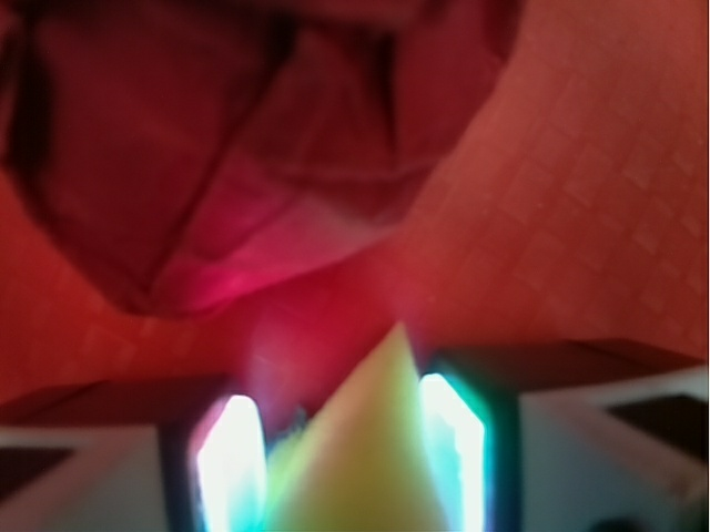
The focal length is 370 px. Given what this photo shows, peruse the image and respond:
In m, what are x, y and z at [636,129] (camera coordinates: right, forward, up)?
(0.052, 0.058, 0.025)

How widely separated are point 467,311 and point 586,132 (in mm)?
36

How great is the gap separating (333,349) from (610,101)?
0.06 meters

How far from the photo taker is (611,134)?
0.06 meters

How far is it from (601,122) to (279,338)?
0.216 feet

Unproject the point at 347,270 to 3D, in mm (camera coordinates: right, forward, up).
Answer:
(2, 61, 0)

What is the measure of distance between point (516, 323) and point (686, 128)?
0.05m

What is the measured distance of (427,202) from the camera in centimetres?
5.9

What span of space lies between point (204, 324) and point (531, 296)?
5.6 centimetres

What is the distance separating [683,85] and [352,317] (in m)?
0.07

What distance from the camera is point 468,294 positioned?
0.203 feet

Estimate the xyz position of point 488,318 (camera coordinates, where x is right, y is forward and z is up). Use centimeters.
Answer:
(2.6, 6.2, -0.8)

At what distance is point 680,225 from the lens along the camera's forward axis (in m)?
0.06

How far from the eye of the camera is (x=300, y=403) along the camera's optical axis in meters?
0.06

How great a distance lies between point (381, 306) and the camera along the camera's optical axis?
62 millimetres

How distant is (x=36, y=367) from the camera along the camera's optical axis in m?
0.06

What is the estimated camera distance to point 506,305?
0.06 meters

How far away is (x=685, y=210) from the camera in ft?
0.20
